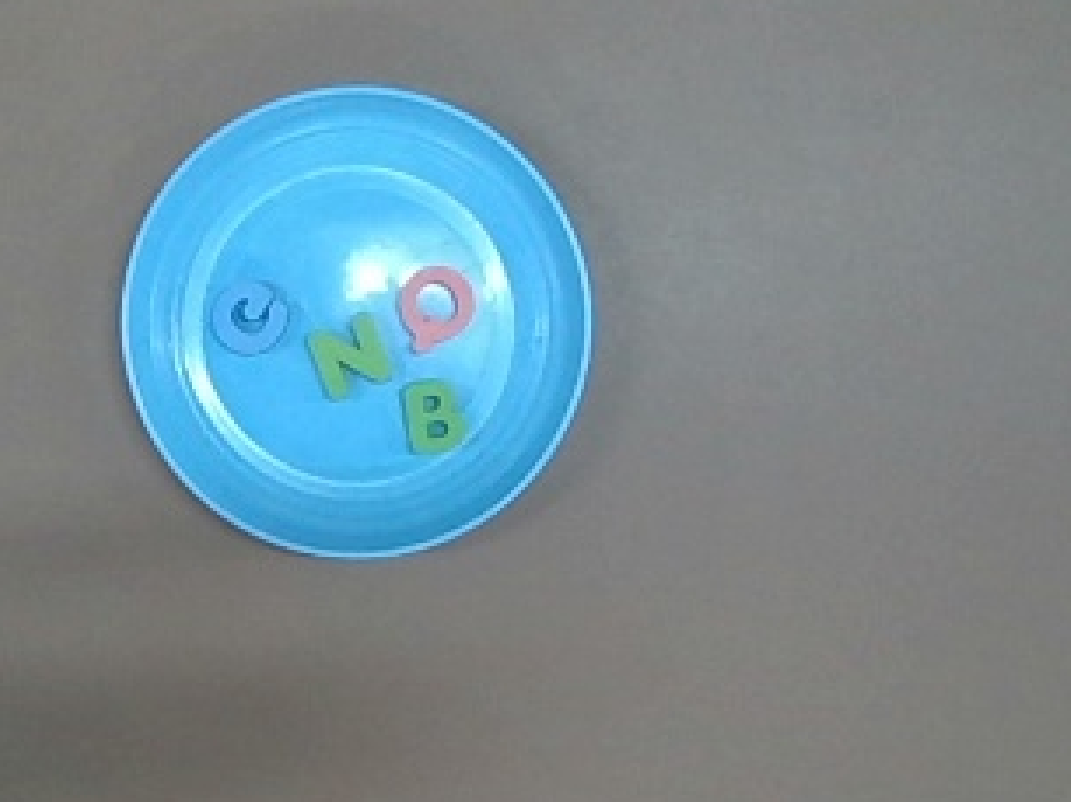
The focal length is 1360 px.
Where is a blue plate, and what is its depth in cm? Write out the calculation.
Pixel: (358, 520)
Edge pixels: (120, 322), (593, 322)
Span in the image = 593 - 120 = 473 px
True span ≈ 19.9 cm
Depth = focal length · true span / span in the image = 1360 · 19.9 / 473 = 57.2 cm
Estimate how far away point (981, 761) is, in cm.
59.9
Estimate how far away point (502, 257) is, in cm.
57.8
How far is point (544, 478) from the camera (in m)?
0.595
